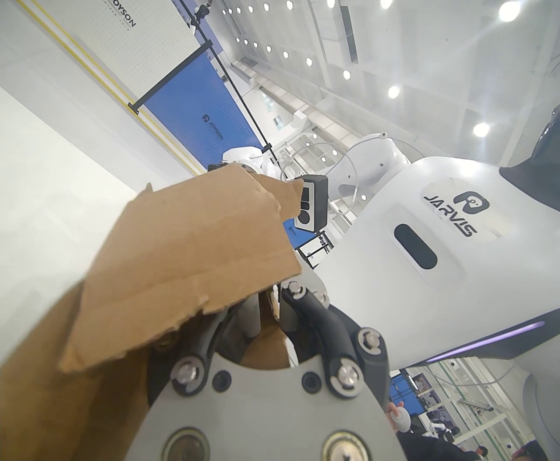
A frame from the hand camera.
What's the depth to the point at (363, 97)? Use mm. A rough figure will do. 4929 mm
distance camera the point at (311, 309)
Use mm. A rough figure will do. 81 mm
distance camera the point at (288, 99)
Use mm. A rough figure will do. 6537 mm
What's the depth to the point at (279, 29)? Use mm. A rough figure will do. 5296 mm
How far off is the point at (474, 165) from the point at (311, 309)? Use mm. A rough figure will do. 360 mm
